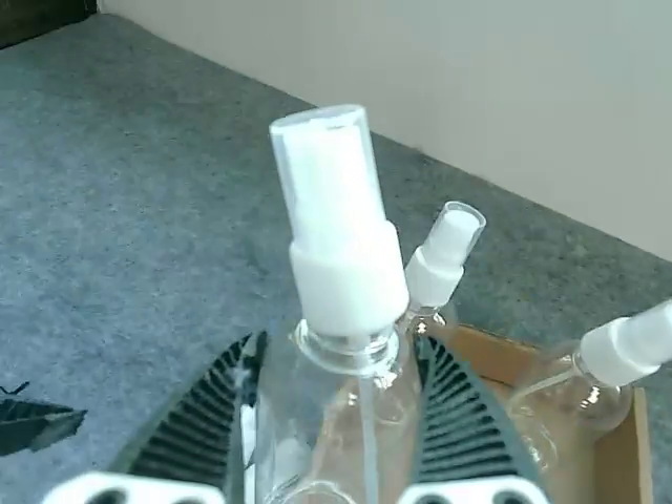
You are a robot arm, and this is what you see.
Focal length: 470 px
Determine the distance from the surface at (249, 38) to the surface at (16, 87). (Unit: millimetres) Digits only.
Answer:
245
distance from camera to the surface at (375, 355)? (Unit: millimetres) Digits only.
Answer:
104
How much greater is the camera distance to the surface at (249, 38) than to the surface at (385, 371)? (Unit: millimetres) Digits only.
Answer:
383
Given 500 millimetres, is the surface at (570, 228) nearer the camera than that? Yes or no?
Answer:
Yes
